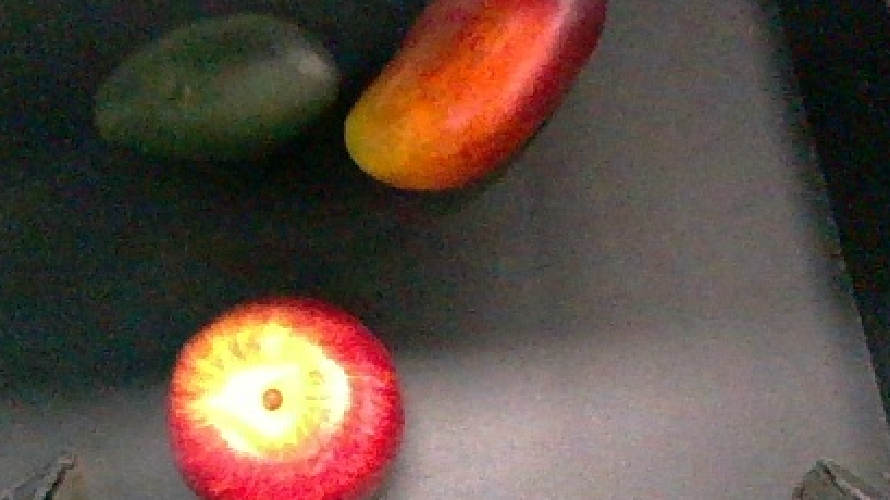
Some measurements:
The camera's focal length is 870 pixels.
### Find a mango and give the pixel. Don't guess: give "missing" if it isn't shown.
(x=473, y=68)

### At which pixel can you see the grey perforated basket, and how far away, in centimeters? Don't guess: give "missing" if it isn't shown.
missing

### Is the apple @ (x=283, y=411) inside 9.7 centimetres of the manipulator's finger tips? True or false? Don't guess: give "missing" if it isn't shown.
False.

